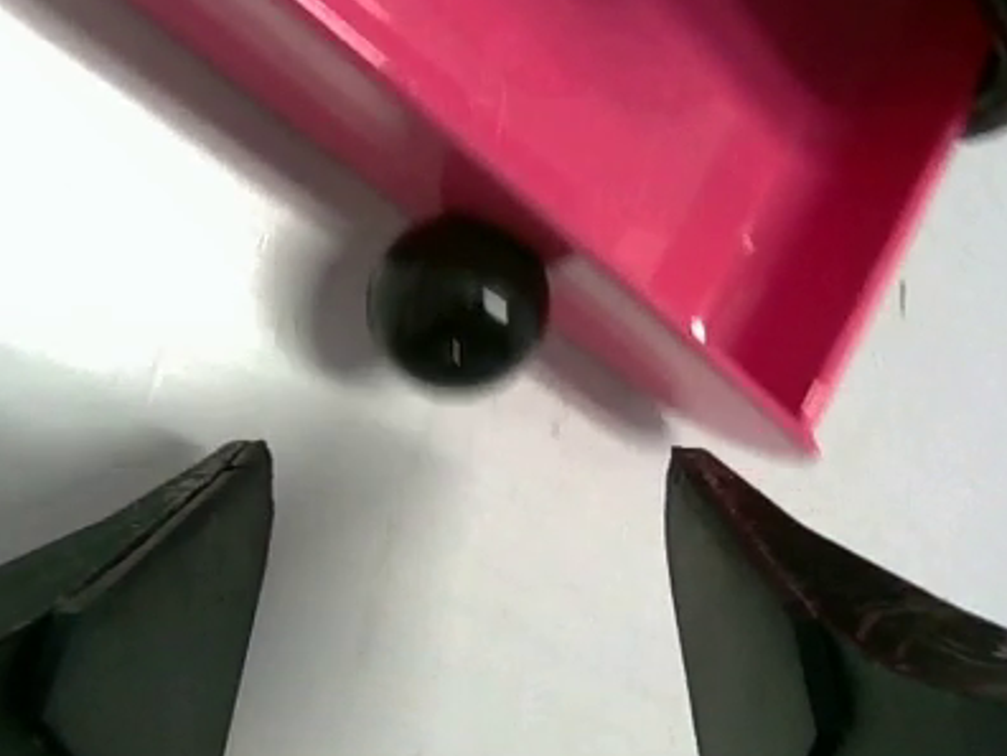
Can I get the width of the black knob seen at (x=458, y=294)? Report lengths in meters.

0.029 m.

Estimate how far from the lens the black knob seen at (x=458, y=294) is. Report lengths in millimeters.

155 mm.

